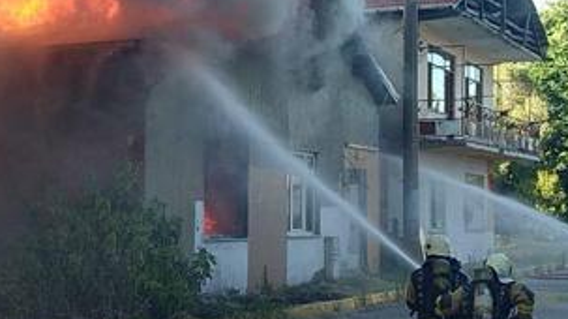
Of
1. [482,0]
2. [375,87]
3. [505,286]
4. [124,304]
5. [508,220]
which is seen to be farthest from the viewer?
[508,220]

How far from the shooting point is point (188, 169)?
44.1 ft

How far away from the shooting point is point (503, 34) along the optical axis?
27.7 metres

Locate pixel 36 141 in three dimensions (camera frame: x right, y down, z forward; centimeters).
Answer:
(-290, -21, 1274)

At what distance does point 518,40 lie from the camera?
95.7 ft

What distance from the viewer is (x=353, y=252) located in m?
19.5

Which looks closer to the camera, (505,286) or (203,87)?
(505,286)

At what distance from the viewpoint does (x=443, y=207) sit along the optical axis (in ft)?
86.9

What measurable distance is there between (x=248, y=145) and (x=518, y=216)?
20.9 meters

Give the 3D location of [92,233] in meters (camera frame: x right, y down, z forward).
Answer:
(-1.84, 0.71, 10.51)

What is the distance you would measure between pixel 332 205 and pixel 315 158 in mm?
959

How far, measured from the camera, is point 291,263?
16.2 meters

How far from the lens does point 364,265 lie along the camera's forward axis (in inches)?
782

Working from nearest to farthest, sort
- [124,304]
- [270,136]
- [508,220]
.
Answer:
[124,304] < [270,136] < [508,220]

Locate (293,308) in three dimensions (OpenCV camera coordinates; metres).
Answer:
(0.11, 1.77, 13.09)

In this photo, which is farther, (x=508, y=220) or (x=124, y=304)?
(x=508, y=220)

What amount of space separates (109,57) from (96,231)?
2.50 m

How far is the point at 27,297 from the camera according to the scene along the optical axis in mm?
10417

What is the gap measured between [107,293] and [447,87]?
1869 centimetres

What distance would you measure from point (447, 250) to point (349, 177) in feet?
34.6

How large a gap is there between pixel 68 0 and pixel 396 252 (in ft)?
28.2

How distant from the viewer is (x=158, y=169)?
41.7 feet

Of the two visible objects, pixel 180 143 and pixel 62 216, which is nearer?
pixel 62 216
